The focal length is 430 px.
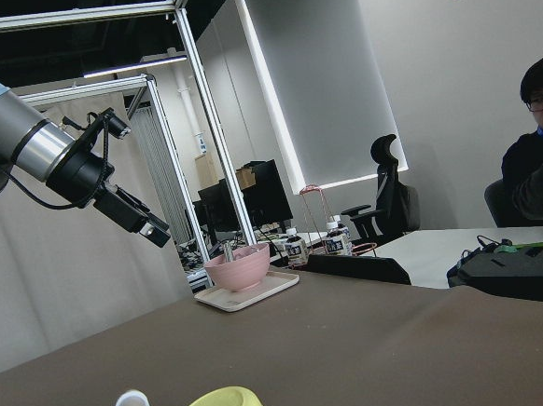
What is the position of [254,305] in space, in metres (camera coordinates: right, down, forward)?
(-0.041, 0.246, 1.031)

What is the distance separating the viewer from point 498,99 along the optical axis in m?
2.553

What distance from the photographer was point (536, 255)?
74.4cm

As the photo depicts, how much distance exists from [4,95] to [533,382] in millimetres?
709

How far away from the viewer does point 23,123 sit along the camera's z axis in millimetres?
553

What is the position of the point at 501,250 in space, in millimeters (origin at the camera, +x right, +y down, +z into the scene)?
(479, 98, 903)

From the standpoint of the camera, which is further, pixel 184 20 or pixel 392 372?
pixel 184 20

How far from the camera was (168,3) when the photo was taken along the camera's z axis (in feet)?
4.584

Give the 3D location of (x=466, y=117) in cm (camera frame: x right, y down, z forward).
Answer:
(124.7, -54.5, 276.5)

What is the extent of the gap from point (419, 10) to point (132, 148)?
2.098 m

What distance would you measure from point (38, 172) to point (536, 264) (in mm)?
754

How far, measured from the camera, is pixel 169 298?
1.913 metres

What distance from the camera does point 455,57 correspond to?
2708mm

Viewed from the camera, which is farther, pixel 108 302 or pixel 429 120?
pixel 429 120

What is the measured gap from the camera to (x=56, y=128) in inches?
22.84

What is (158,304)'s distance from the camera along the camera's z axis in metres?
1.890

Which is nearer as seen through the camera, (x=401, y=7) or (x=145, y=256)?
(x=145, y=256)

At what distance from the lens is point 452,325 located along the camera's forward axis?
0.623m

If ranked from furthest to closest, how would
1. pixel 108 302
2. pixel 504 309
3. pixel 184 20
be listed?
pixel 108 302 → pixel 184 20 → pixel 504 309

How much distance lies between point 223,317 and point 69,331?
40.74 inches

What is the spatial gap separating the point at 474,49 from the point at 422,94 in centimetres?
48.0

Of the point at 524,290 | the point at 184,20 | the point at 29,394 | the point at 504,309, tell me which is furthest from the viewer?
the point at 184,20

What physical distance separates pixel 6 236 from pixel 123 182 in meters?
0.490
